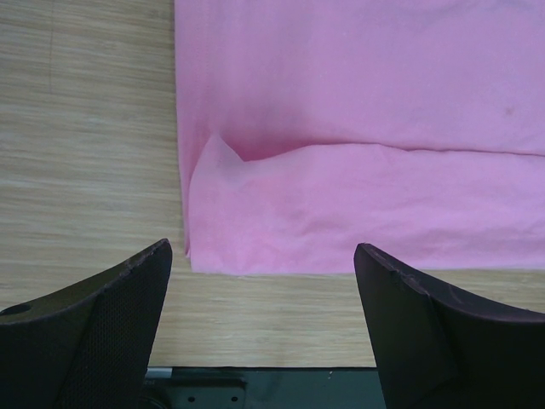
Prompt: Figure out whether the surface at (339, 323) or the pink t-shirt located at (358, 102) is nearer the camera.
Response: pink t-shirt located at (358, 102)

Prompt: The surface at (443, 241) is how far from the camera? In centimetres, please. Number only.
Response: 30.2

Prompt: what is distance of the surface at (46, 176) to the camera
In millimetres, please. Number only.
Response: 241

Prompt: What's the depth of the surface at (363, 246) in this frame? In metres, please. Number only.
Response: 0.139

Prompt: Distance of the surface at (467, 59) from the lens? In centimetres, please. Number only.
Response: 25.3

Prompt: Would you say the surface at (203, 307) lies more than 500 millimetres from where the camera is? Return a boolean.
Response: false

